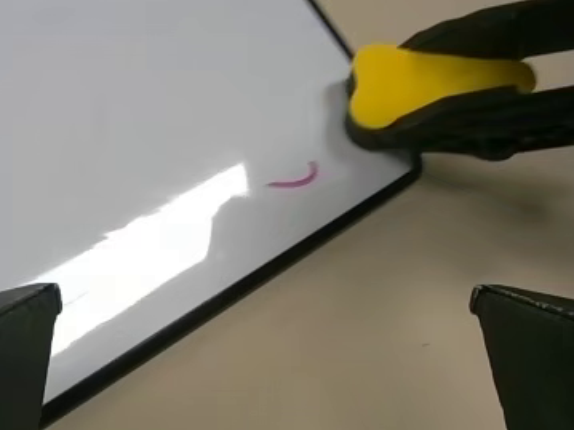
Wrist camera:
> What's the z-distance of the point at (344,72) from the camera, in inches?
10.9 in
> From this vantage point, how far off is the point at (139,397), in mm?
198 mm
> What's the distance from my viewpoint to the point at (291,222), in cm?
23.6 cm
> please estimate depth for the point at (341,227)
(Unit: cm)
26.0 cm
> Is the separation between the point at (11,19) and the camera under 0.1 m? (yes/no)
no
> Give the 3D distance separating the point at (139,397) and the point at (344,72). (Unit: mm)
159 mm
